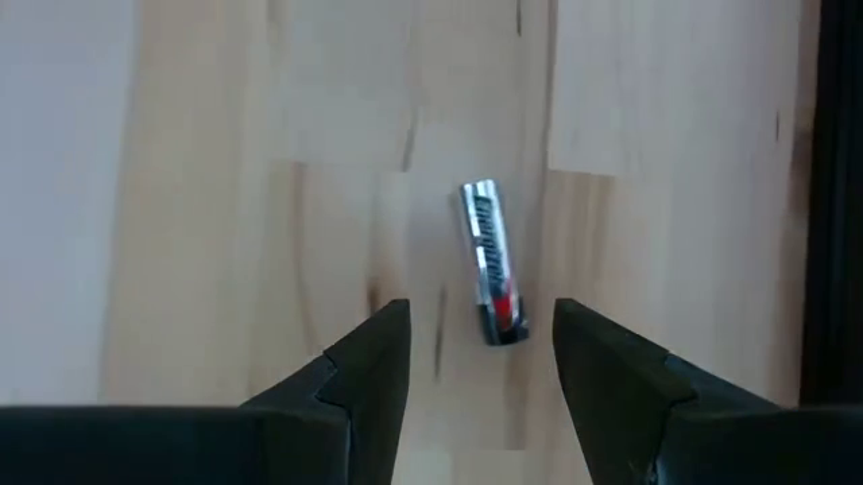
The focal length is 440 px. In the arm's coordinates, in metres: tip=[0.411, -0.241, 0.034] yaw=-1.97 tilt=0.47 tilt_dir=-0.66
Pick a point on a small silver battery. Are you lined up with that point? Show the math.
Small silver battery: at (499, 297)
Going straight down, the gripper lands at: (459, 312)
Gap right in the image ≈ 0.012 m
Gap up in the image ≈ 0.005 m
Image right, in the arm's axes = (cos(yaw), sin(yaw)) = (cos(-1.97), sin(-1.97)) = (-0.389, -0.921)
Image up, in the arm's axes = (-sin(yaw), cos(yaw)) = (0.921, -0.389)
Move = gap right × image right + gap up × image up = 0.012 × (-0.389, -0.921) + 0.005 × (0.921, -0.389) = (0.000, -0.013) m
Target = tip + move = (0.411, -0.241) + (0.000, -0.013) = (0.411, -0.254) m
Distance to move = √(0.000² + (-0.013)²) = 0.013 m
Lined up (within 0.02 m)? 0.013 < 0.02, so yes
